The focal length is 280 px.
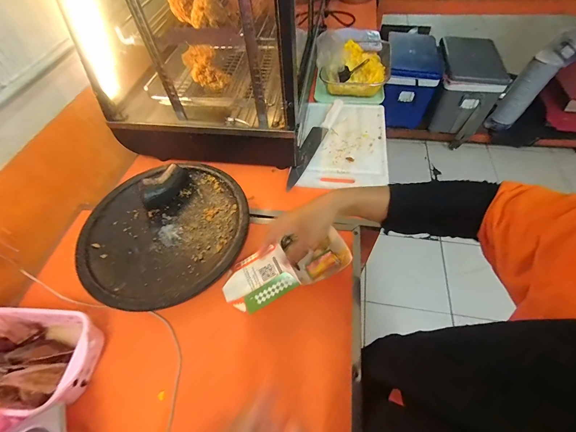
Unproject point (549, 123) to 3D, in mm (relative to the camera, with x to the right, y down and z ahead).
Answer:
(1601, -568, 1684)

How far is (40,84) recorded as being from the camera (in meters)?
0.631

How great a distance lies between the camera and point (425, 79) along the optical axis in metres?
1.514

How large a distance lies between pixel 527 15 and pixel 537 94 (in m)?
0.456

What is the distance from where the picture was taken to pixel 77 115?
0.729 metres

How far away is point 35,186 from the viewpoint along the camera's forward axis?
2.205ft

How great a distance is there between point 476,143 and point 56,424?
2222 mm

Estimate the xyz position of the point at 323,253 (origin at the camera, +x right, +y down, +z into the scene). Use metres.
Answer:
(0.070, 0.075, 0.548)

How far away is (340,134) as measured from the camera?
0.768 metres

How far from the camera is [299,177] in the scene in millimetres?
692

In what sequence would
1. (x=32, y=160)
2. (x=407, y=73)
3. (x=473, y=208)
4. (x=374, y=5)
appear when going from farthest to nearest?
(x=407, y=73), (x=374, y=5), (x=32, y=160), (x=473, y=208)

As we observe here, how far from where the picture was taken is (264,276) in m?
0.521

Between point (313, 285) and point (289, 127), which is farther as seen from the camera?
point (289, 127)

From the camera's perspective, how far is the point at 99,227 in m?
0.592

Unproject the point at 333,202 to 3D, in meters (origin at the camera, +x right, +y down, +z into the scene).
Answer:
(0.063, -0.019, 0.385)

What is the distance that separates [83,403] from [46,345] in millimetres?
133

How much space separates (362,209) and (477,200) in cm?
15.4

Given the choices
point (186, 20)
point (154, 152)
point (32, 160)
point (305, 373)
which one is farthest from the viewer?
point (154, 152)

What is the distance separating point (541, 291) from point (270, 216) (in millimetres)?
480

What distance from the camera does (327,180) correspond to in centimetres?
68.3

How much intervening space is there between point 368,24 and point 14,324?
1.647m

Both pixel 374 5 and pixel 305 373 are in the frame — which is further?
pixel 374 5

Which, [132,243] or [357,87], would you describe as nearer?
[132,243]
